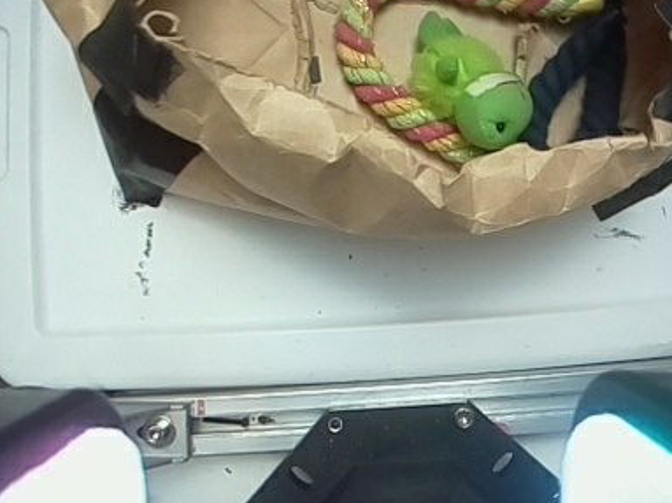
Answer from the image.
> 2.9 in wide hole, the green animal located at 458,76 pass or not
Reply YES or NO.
YES.
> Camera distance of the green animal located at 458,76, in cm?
The green animal located at 458,76 sits about 28.0 cm away.
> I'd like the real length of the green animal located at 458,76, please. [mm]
Approximately 68 mm.
